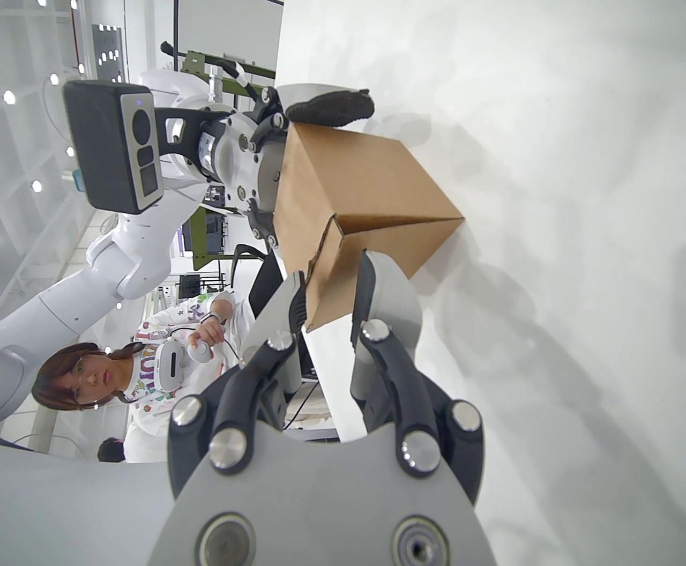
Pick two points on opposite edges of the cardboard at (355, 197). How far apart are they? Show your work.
Real size ≈ 10.9 cm
Edge pixels: (279, 243), (416, 161)
Apparent size = √((416 - 279)² + (243 - 161)²) = 160 px
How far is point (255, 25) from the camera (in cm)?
115.9
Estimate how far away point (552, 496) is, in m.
0.104
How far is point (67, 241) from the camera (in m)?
4.696
